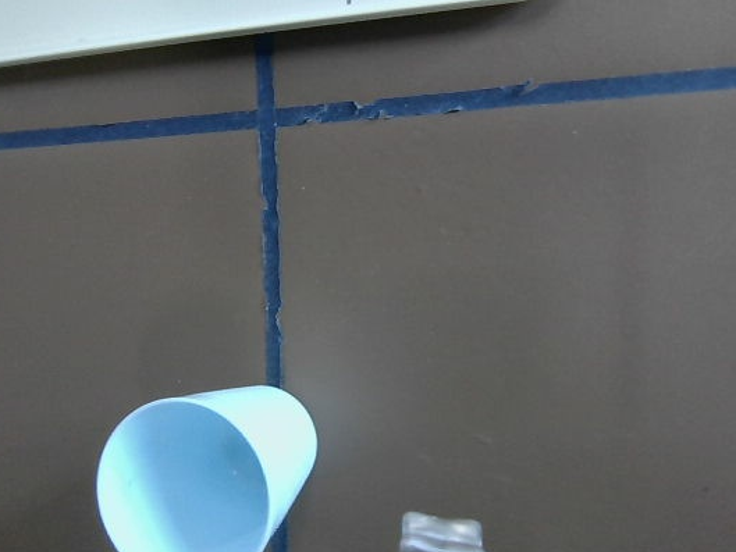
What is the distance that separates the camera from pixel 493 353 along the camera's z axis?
0.31m

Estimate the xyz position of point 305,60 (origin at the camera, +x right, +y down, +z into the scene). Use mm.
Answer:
(-32, -110, 328)

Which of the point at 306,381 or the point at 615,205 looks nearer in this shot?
the point at 615,205

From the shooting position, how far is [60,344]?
14.41 inches

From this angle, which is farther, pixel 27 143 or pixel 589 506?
pixel 27 143

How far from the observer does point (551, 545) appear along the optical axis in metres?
0.30

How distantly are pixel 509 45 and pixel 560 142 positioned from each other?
0.173 feet

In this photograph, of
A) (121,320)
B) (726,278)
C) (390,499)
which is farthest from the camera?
(121,320)

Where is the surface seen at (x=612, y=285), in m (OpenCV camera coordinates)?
(0.113, 0.004, 0.294)

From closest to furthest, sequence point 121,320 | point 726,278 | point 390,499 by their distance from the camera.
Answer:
point 726,278
point 390,499
point 121,320

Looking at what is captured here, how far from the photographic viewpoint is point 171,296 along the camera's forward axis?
34.9 centimetres

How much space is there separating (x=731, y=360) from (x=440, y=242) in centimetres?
14.0

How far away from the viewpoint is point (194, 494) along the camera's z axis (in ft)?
1.01

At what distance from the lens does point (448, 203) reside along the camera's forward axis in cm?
31.1

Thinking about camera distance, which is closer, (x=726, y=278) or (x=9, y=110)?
(x=726, y=278)

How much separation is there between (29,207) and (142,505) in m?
0.19

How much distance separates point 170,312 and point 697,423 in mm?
266

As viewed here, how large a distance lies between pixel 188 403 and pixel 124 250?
12.0cm

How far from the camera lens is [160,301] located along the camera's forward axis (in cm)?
35.0

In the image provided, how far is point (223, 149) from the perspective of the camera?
0.34m

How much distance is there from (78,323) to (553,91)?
0.28m

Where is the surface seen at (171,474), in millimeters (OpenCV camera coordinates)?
(-91, 92, 302)

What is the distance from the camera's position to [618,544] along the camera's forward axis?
0.29m
